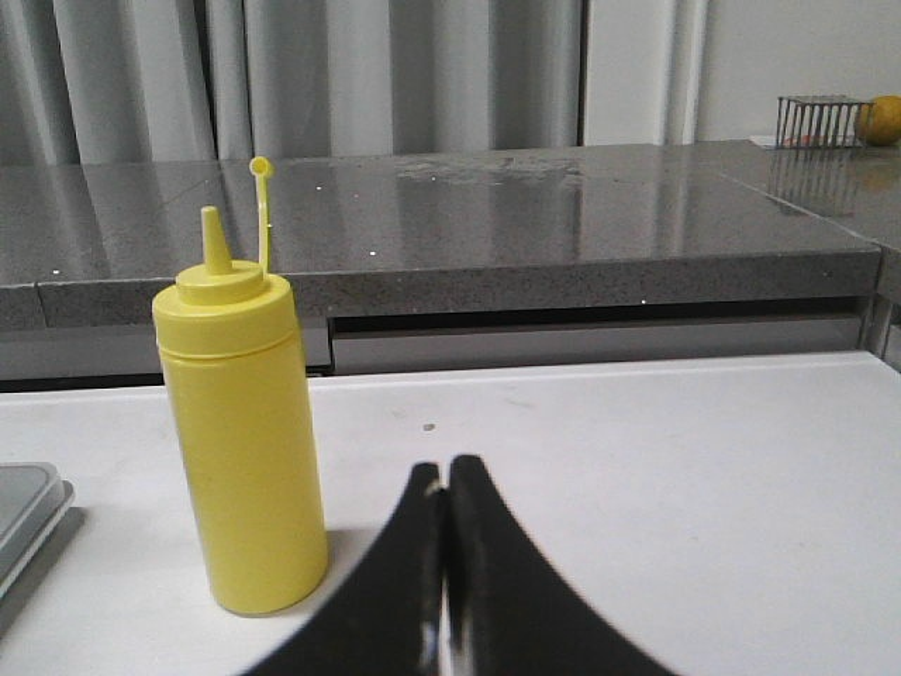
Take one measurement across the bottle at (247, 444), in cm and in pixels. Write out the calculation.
Real size ≈ 20.3 cm
Opposite edges: (205, 207), (277, 612)
Size in pixels = √((277 - 205)² + (612 - 207)²) = 411 px
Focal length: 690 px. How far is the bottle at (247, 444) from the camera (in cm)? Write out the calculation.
Depth = focal length · real size / size in pixels = 690 · 20.3 / 411 = 34.1 cm
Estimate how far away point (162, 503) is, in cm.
44.5
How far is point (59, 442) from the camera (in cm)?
51.7
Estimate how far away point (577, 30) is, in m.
1.080
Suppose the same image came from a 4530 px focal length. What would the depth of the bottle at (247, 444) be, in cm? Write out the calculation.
Depth = focal length · real size / size in pixels = 4530 · 20.3 / 411 = 223.7 cm
